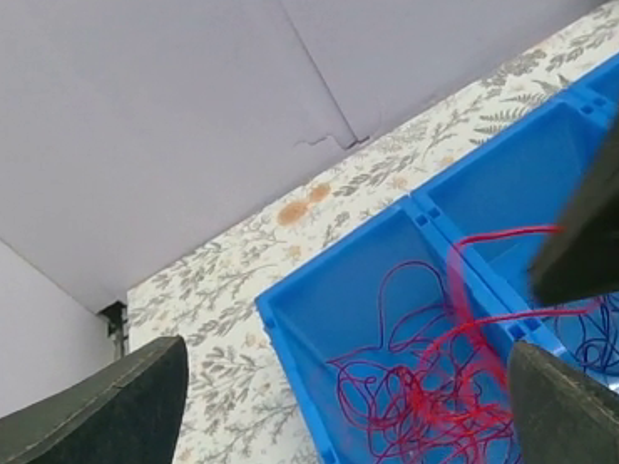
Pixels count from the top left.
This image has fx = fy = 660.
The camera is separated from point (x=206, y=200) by eighty-one centimetres.
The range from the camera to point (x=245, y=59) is seventy-three centimetres.
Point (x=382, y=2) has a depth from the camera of seventy-three centimetres.
